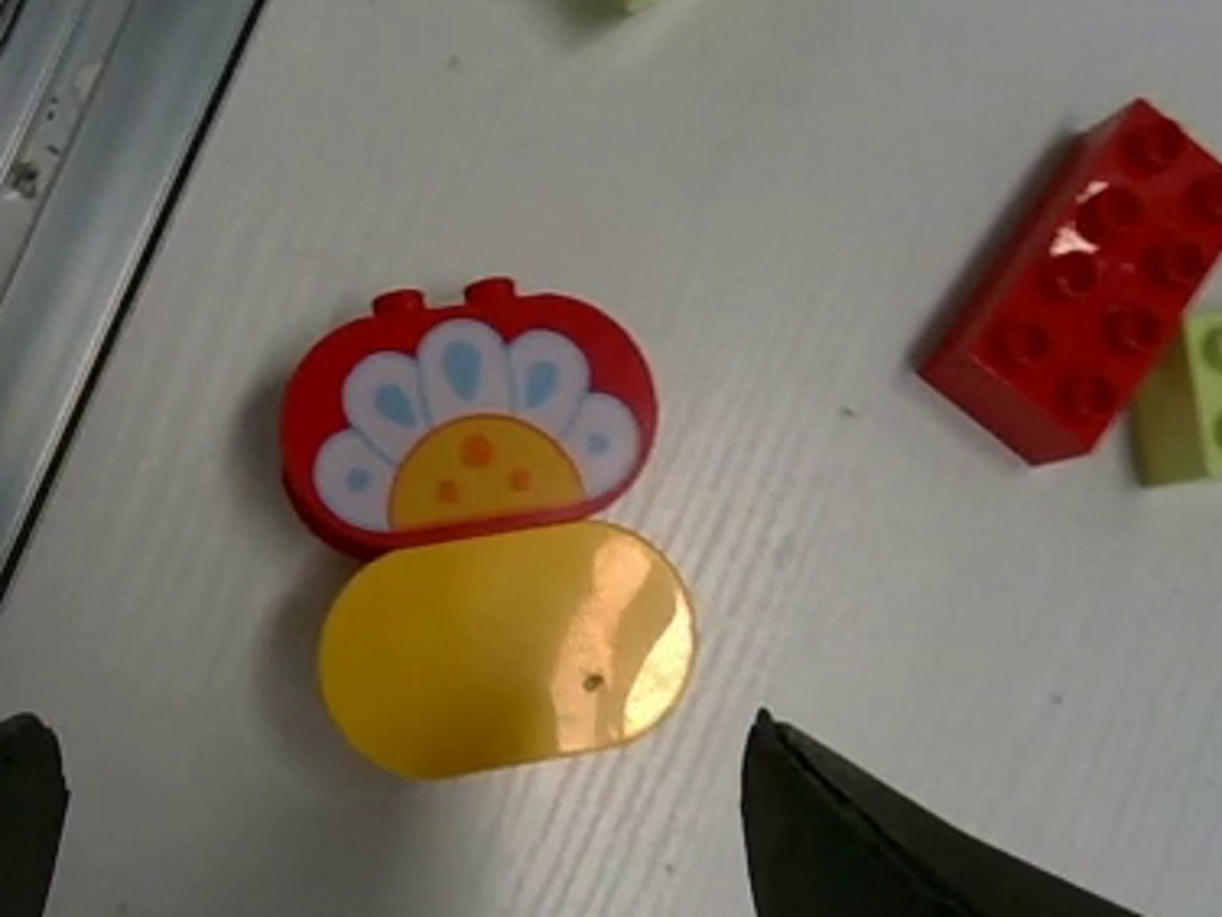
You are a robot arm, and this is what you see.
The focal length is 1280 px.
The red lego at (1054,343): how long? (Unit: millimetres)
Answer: 66 mm
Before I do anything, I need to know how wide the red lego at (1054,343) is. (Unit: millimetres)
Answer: 34 mm
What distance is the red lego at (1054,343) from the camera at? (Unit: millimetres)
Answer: 234 mm
